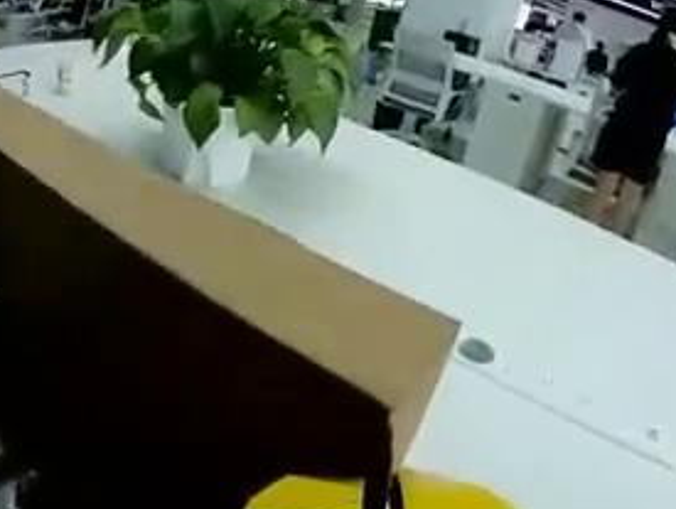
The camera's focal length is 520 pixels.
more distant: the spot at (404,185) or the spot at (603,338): The spot at (404,185)
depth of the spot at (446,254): 70 cm
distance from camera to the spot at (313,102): 66 cm
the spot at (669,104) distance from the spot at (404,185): 213 cm
